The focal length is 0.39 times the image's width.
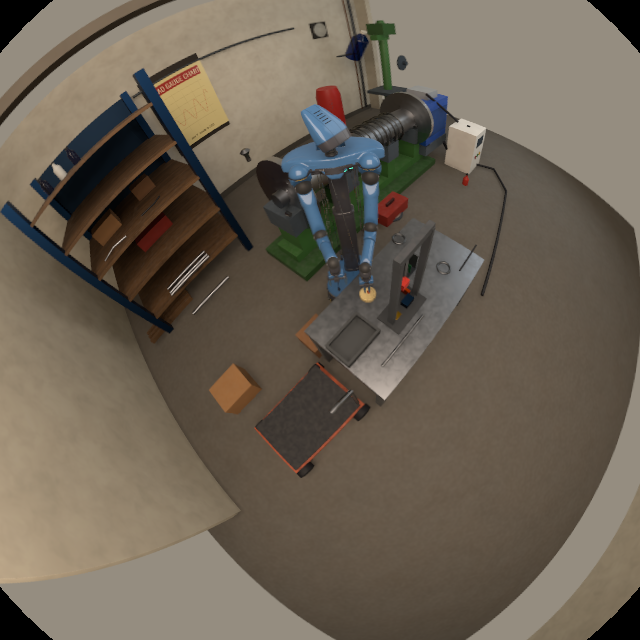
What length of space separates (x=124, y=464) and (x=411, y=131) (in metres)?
5.039

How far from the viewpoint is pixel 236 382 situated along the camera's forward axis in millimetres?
2345

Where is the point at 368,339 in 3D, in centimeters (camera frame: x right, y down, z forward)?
(32.3, 13.0, 164.8)

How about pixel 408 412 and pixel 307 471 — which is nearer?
pixel 307 471

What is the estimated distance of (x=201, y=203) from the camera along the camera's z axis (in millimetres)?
2742

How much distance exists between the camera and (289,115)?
383.8cm

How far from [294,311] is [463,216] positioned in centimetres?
267.5

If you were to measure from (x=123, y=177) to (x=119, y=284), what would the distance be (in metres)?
1.417

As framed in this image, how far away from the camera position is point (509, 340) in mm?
2172

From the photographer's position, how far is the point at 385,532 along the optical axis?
1.705 metres

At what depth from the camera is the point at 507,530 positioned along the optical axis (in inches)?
53.76

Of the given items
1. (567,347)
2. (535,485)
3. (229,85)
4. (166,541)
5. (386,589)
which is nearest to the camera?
(166,541)

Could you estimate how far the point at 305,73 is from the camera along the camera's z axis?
3.270 metres

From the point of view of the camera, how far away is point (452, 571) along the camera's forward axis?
1325 mm

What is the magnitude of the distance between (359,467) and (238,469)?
4.107ft

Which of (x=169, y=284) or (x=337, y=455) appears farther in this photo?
(x=169, y=284)

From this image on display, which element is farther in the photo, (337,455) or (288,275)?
(288,275)

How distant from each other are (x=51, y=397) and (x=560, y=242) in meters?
6.159

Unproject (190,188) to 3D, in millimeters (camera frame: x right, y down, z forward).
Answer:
(-1923, -1953, 3034)

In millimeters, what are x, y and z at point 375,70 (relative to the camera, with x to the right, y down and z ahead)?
(1337, -6010, 3803)

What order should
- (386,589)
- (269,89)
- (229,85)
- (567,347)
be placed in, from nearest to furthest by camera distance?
(386,589) → (567,347) → (229,85) → (269,89)

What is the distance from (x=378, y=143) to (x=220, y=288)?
8.810ft

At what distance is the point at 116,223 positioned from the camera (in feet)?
7.078
